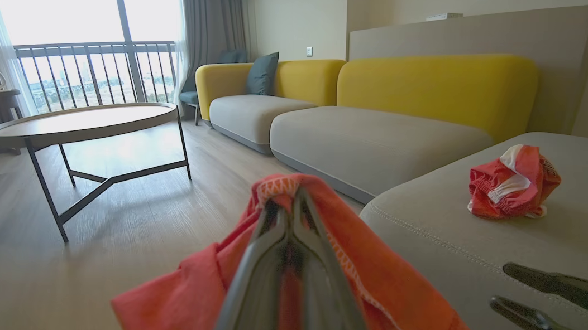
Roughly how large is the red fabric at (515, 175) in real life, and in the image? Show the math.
Physical span ≈ 12.8 cm
Edge pixels: (515, 146), (515, 217)
Apparent span = 217 - 146 = 71 px
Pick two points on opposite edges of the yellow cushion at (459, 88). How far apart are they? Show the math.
Physical span ≈ 104.3 cm
Edge pixels: (349, 62), (531, 105)
Apparent span = √((531 - 349)² + (105 - 62)²) = 187 px
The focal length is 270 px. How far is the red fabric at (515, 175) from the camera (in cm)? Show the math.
Depth = focal length · physical span / apparent span = 270 · 12.8 / 71 = 48.7 cm
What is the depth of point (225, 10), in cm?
322.2
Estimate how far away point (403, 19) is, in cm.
202.7
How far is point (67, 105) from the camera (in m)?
2.860
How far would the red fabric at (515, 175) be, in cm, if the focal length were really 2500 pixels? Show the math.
Depth = focal length · physical span / apparent span = 2500 · 12.8 / 71 = 450.7 cm
